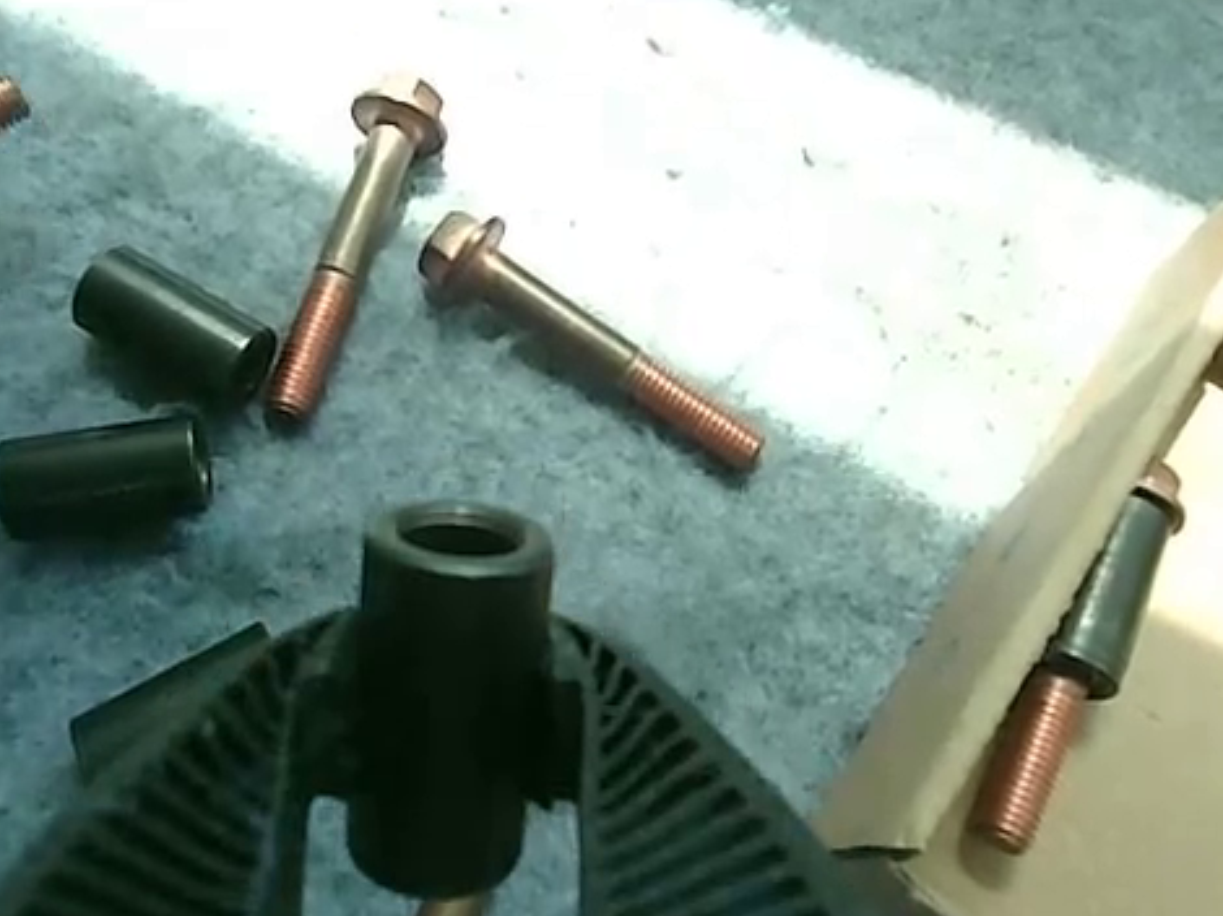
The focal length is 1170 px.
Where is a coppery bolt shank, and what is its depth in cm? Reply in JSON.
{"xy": [464, 266], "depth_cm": 22.3}
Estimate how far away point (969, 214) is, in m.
0.253
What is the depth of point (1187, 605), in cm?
21.8
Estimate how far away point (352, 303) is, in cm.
22.9
